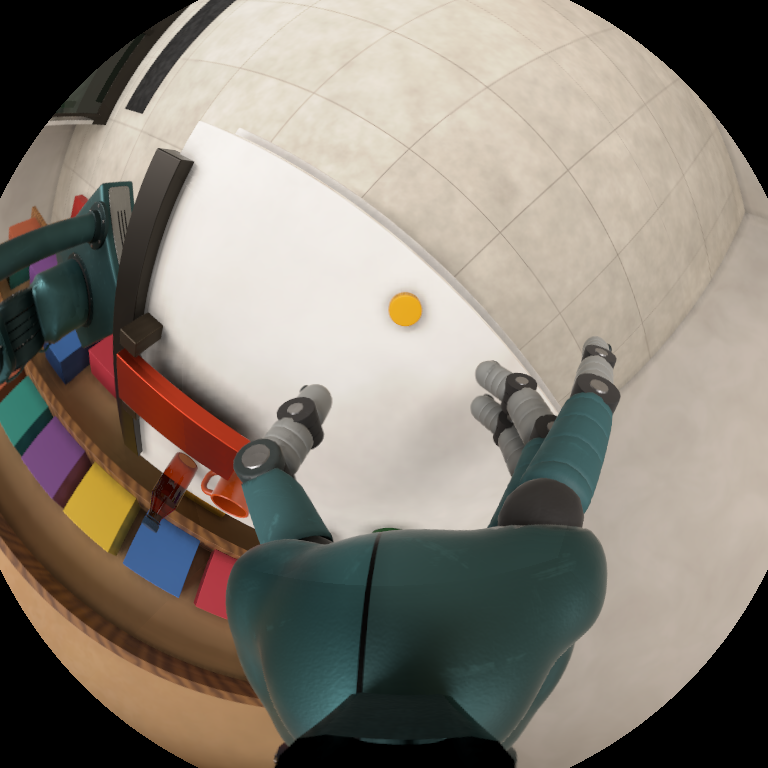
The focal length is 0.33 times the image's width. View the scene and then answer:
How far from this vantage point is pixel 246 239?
0.594 ft

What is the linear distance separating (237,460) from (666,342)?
222.1 centimetres

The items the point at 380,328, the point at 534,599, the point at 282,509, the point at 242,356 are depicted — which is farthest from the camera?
the point at 242,356

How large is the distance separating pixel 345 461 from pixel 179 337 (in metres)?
0.270

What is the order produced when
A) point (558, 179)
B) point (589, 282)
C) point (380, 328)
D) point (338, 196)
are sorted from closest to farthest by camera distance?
point (338, 196) → point (380, 328) → point (558, 179) → point (589, 282)

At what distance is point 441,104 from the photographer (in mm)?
552

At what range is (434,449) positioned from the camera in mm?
312

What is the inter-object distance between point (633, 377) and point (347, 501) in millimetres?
1929

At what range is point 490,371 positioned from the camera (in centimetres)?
12.3

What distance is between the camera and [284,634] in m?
0.021

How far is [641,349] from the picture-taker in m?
1.049

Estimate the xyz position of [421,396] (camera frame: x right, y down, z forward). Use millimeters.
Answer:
(39, 13, 267)

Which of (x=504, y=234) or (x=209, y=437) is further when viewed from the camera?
(x=504, y=234)

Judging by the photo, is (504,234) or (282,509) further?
(504,234)

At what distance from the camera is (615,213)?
0.676 meters

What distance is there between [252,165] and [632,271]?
164.3 cm

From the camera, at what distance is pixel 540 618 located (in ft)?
0.060

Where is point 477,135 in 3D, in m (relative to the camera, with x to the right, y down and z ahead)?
(0.367, -0.975, 0.621)

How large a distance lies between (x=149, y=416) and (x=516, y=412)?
0.395 meters

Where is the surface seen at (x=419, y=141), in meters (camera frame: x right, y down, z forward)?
(0.136, -0.928, 0.666)

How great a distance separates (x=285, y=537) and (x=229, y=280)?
233mm

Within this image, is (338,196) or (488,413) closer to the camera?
(488,413)

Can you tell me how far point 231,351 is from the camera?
0.246 metres
